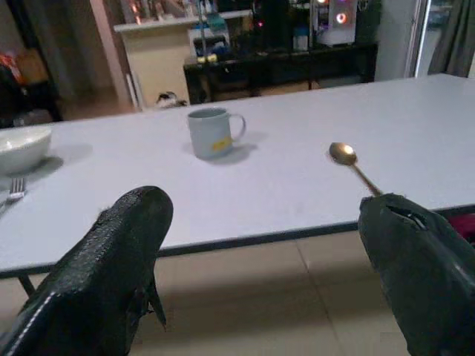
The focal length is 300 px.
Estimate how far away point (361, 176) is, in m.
0.464
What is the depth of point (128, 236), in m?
0.072
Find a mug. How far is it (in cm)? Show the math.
Position in the image: (211, 131)
Edge pixels: (214, 107), (221, 156)
Span in the image = sqrt((221 - 214)^2 + (156 - 107)^2) = 49 px
Physical span ≈ 9.6 cm
Distance from the camera = focal length * physical span / span in the image = 300 * 9.6 / 49 = 58.8 cm
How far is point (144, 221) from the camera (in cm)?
7.9
